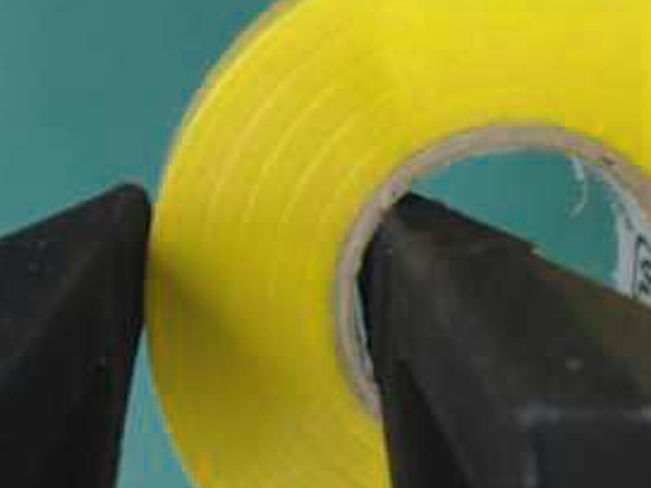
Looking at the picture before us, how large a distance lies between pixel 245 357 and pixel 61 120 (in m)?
0.103

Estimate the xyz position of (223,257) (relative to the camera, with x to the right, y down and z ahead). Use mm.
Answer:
(-9, 1, 142)

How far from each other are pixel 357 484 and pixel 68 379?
0.121 ft

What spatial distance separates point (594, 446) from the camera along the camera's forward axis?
0.086 metres

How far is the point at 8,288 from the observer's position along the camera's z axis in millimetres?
117

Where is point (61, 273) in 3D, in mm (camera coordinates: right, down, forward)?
(-21, 2, 122)

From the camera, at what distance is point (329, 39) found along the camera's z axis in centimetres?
13.6

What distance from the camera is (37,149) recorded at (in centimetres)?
23.8

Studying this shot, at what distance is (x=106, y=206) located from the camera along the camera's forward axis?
0.145m

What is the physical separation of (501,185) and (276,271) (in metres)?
0.114

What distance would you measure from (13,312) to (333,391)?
0.142 ft

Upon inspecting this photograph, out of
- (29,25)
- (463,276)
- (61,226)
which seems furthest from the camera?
(29,25)

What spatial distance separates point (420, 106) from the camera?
13.9 cm

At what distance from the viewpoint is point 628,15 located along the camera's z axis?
0.138 meters

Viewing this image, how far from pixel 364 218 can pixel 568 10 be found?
26 millimetres

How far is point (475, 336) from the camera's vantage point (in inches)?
4.19

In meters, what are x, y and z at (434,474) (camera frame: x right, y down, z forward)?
(0.009, 0.018, 0.125)

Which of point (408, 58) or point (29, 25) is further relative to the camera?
point (29, 25)

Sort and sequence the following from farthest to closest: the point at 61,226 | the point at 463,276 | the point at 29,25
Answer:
the point at 29,25 > the point at 61,226 > the point at 463,276

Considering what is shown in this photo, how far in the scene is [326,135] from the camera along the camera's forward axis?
0.139 m

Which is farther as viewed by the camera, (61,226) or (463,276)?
(61,226)
